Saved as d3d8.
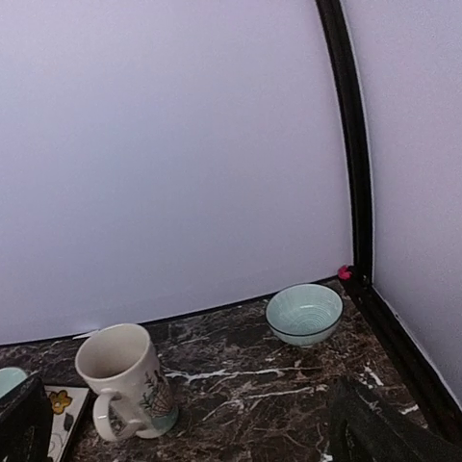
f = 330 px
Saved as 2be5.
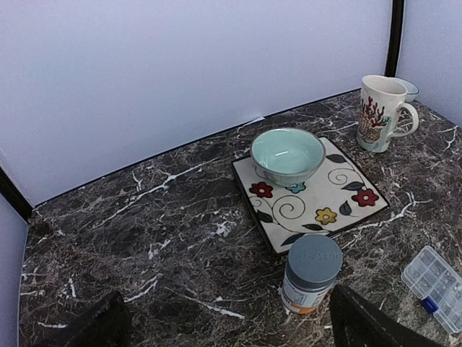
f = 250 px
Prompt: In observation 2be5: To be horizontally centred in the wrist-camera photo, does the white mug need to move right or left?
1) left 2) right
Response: 1

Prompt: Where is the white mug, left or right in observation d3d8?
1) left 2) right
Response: 1

